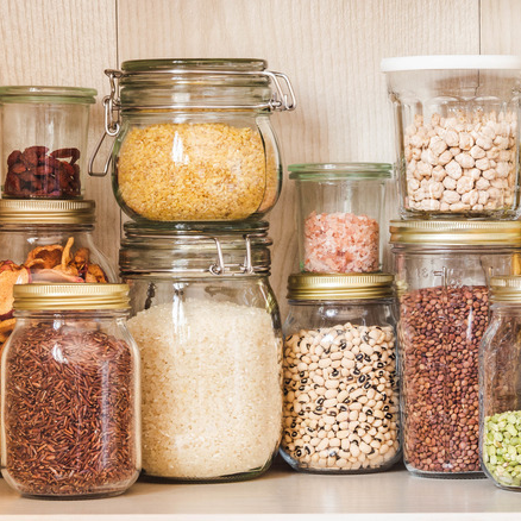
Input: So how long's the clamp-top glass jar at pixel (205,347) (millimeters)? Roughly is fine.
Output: 156 mm
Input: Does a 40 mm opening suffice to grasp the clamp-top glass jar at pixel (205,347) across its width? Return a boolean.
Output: false
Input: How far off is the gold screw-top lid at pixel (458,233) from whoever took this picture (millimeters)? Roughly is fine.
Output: 1110 mm
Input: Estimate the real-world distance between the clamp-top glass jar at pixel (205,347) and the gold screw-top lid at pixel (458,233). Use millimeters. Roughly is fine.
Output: 173 mm
